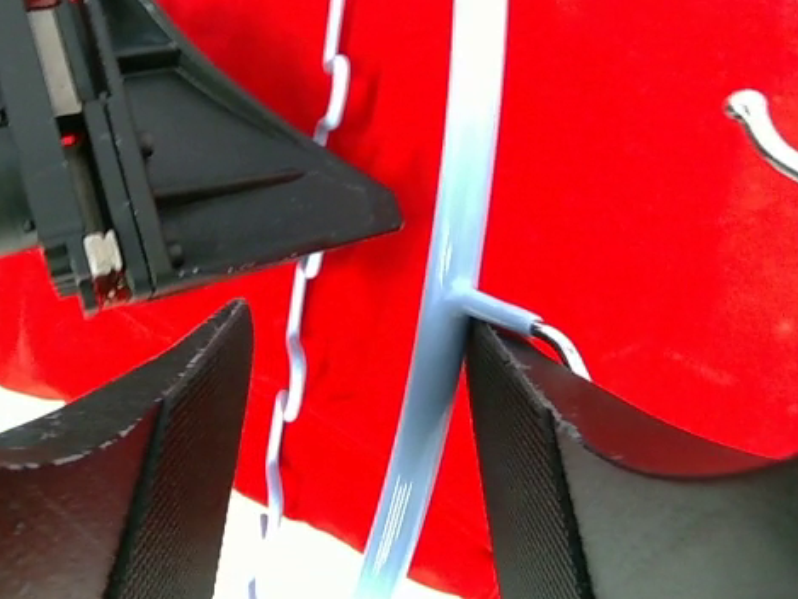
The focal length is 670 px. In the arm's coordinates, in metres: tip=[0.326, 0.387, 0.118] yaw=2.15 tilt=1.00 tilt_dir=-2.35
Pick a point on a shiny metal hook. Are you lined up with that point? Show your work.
Shiny metal hook: at (747, 106)
Spot straight below the gripper: (425, 315)
Offset right in the picture ~ 0.095 m
Offset up in the picture ~ 0.062 m
Picture right, in the arm's axes = (cos(yaw), sin(yaw)) = (cos(2.15), sin(2.15)) = (-0.547, 0.837)
Picture up, in the arm's axes = (-sin(yaw), cos(yaw)) = (-0.837, -0.547)
Move = offset right * picture right + offset up * picture up = 0.095 * (-0.547, 0.837) + 0.062 * (-0.837, -0.547) = (-0.104, 0.046) m
Target = tip + move = (0.326, 0.387) + (-0.104, 0.046) = (0.222, 0.433) m
Length of the move = sqrt((-0.104)**2 + 0.046**2) = 0.114 m
Lined up (within 0.02 m)? 0.114 >= 0.02, so no
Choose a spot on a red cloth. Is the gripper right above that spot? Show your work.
Red cloth: at (717, 296)
Spot straight below the gripper: (425, 315)
Offset right in the picture ~ 0.086 m
Offset up in the picture ~ 0.007 m
Picture right, in the arm's axes = (cos(yaw), sin(yaw)) = (cos(2.15), sin(2.15)) = (-0.547, 0.837)
Picture up, in the arm's axes = (-sin(yaw), cos(yaw)) = (-0.837, -0.547)
Move = offset right * picture right + offset up * picture up = 0.086 * (-0.547, 0.837) + 0.007 * (-0.837, -0.547) = (-0.053, 0.068) m
Target = tip + move = (0.326, 0.387) + (-0.053, 0.068) = (0.273, 0.455) m
Length of the move = sqrt((-0.053)**2 + 0.068**2) = 0.086 m
Lined up (within 0.02 m)? 0.086 >= 0.02, so no
